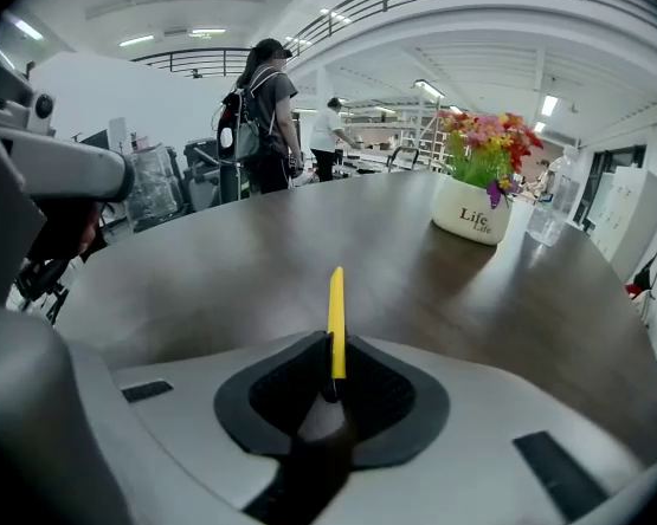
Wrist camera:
At which pixel can you see any table, and how far away, in m? If something is missing from the image, reply can't see it.

(261, 266), 0.184 m

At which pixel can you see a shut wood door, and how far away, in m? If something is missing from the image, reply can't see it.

can't see it

